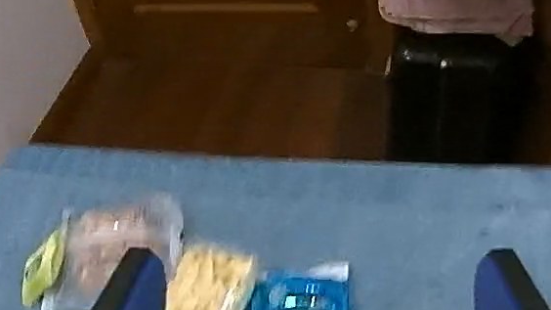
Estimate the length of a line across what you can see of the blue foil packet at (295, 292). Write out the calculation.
Actual size ≈ 7.3 cm
Opposite edges: (252, 293), (348, 292)
Size in pixels = √((348 − 252)² + (293 − 292)²) = 96 px
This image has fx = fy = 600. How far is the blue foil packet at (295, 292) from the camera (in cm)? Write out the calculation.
Distance from the camera = focal length × actual size ÷ size in pixels = 600 × 7.3 ÷ 96 = 45.6 cm
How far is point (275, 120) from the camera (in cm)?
152.8
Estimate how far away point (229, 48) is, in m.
1.672
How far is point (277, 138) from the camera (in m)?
1.483
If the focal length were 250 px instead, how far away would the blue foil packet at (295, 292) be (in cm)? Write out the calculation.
Distance from the camera = focal length × actual size ÷ size in pixels = 250 × 7.3 ÷ 96 = 19.0 cm
